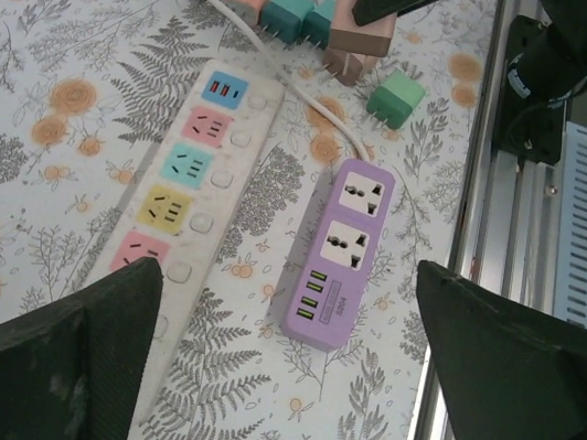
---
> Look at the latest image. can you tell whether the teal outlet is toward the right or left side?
Left
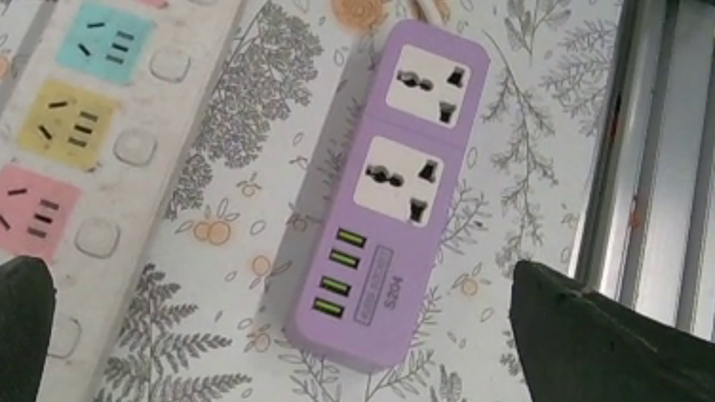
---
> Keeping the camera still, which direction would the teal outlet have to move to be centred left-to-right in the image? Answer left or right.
Right
